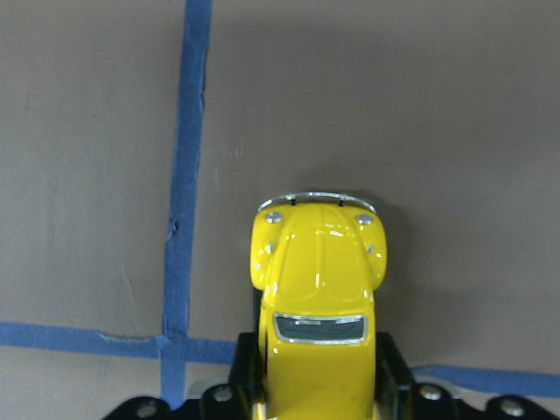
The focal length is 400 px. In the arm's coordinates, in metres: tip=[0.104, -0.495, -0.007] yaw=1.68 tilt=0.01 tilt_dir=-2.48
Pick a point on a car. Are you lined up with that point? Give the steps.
Car: pixel (318, 242)
Spot straight below the gripper: (313, 356)
Error right in the picture ≈ 0.000 m
Error up in the picture ≈ 0.048 m
Picture right, in the arm's axes = (cos(yaw), sin(yaw)) = (cos(1.68), sin(1.68)) = (-0.109, 0.994)
Picture up, in the arm's axes = (-sin(yaw), cos(yaw)) = (-0.994, -0.109)
Move = error right × picture right + error up × picture up = 0.000 × (-0.109, 0.994) + 0.048 × (-0.994, -0.109) = (-0.048, -0.005) m
Goal = tip + move = (0.104, -0.495) + (-0.048, -0.005) = (0.056, -0.500) m
Length of the move = √((-0.048)² + (-0.005)²) = 0.048 m
Lined up (within 0.02 m)? 0.048 ≥ 0.02, so no
